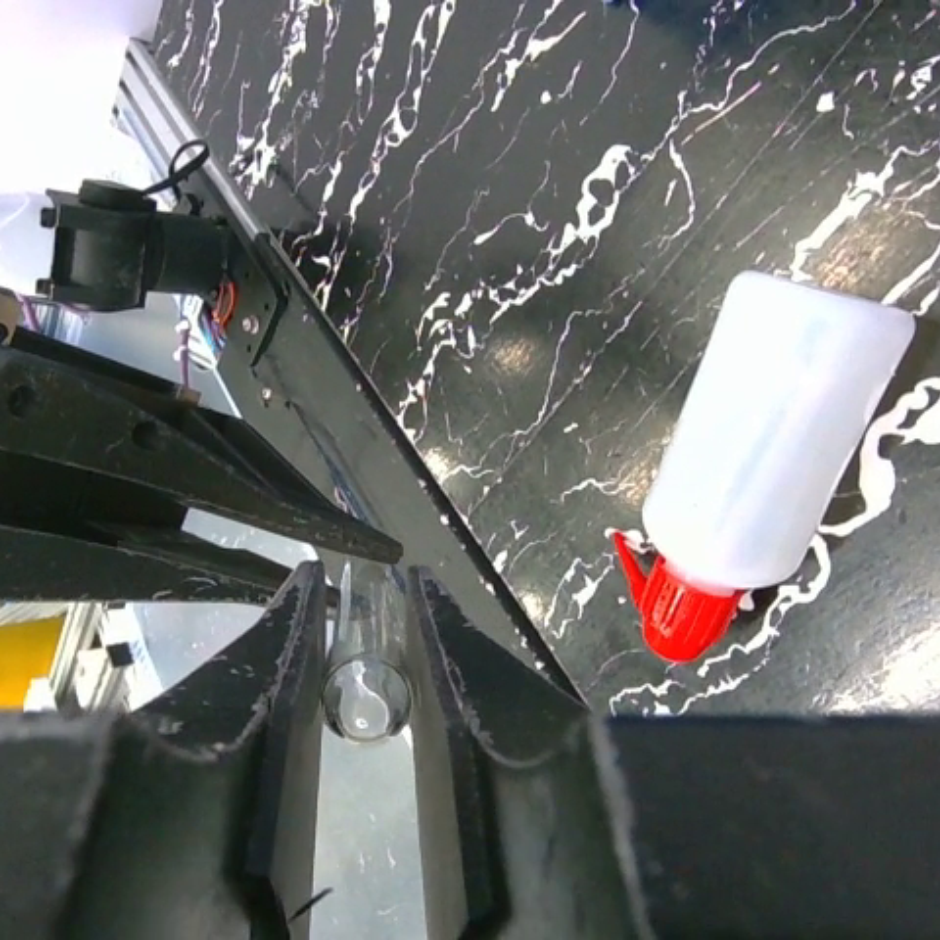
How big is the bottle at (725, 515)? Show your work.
Physical size ≈ 14.7 cm
Edges: (661, 655), (829, 293)
Size in pixels = √((829 - 661)² + (655 - 293)²) = 399 px
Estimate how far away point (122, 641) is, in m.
0.881
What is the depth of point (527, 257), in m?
0.393
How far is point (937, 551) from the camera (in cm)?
26.2
